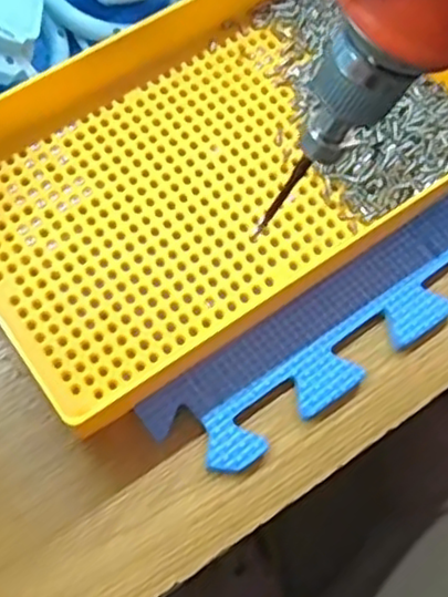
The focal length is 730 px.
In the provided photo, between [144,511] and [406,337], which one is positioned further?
[406,337]

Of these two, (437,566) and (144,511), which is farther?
(437,566)

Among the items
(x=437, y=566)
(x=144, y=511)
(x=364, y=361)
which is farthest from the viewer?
(x=437, y=566)

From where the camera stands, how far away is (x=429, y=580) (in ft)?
1.364

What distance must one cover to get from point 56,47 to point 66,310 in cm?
14.9

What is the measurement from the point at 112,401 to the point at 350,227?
5.36 inches

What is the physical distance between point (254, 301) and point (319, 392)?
0.049 meters

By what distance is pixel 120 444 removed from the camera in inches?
12.25

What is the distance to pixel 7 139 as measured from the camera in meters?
0.340

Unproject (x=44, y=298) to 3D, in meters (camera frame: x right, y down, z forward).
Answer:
(-0.079, 0.000, 0.317)

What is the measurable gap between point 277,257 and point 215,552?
0.430 feet

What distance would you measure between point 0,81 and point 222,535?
229 millimetres

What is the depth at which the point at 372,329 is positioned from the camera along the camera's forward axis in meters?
0.344

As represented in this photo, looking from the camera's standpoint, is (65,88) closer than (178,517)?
No

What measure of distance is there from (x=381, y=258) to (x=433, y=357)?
0.169 ft

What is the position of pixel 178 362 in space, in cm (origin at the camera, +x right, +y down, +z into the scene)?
(-2.0, 2.8, 31.4)

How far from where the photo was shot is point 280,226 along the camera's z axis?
34.2 cm

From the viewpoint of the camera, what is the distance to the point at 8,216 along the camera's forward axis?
1.087ft

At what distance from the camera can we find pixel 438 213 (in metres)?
0.364

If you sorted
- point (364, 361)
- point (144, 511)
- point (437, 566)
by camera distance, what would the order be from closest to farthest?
point (144, 511)
point (364, 361)
point (437, 566)

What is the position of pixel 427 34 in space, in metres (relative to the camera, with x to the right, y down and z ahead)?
(0.045, -0.059, 0.169)

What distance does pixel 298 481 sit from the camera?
1.029ft

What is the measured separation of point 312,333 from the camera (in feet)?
1.098
